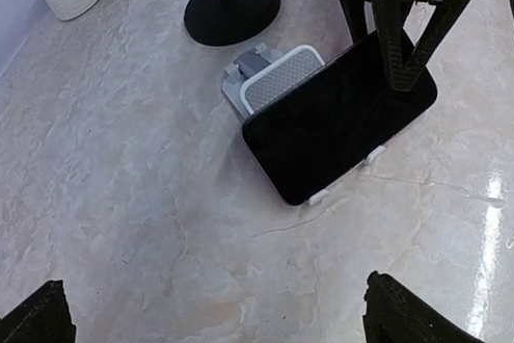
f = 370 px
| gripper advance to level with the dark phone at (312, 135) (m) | 0.148 |
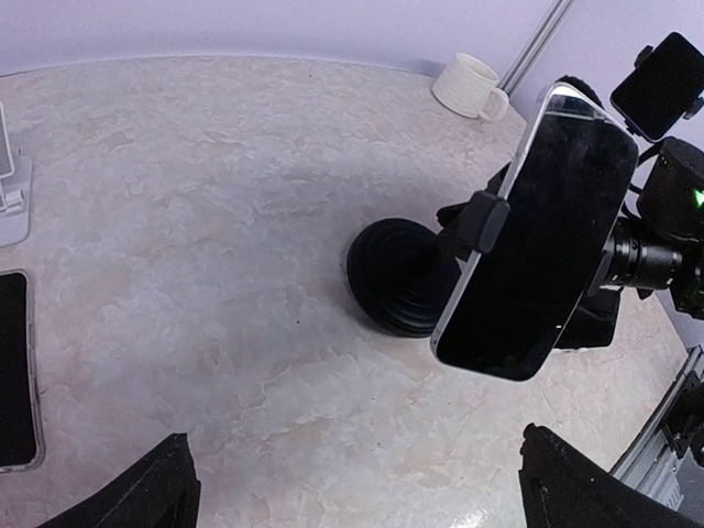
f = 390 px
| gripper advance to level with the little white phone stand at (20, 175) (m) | 0.222 |
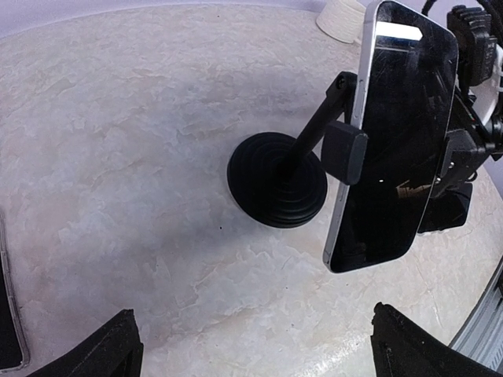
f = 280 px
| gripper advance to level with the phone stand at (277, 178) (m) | 0.203 |
